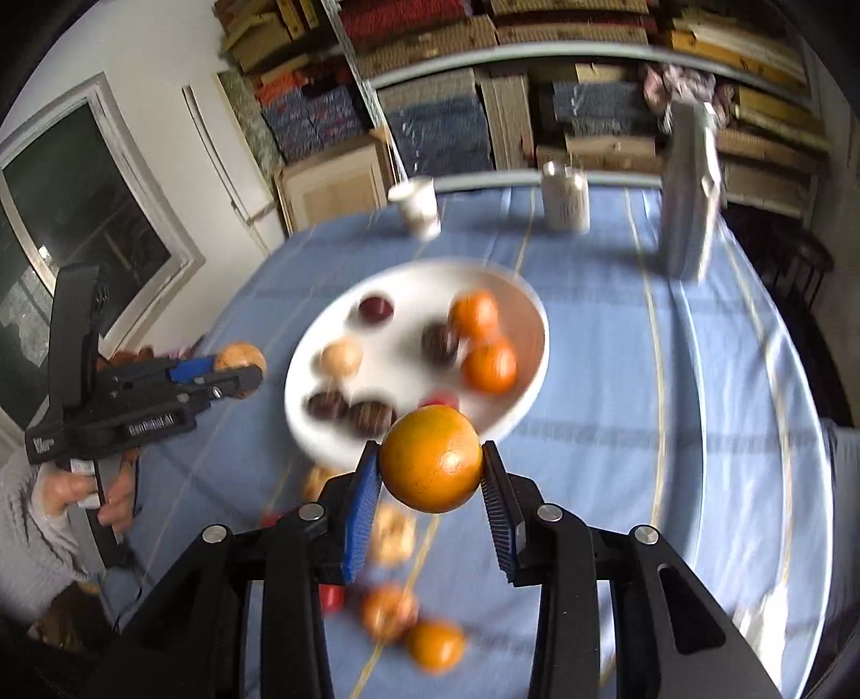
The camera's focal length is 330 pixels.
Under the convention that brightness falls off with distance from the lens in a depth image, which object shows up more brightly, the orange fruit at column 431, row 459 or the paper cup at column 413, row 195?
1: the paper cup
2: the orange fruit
2
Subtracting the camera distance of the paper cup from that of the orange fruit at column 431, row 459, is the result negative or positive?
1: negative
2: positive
1
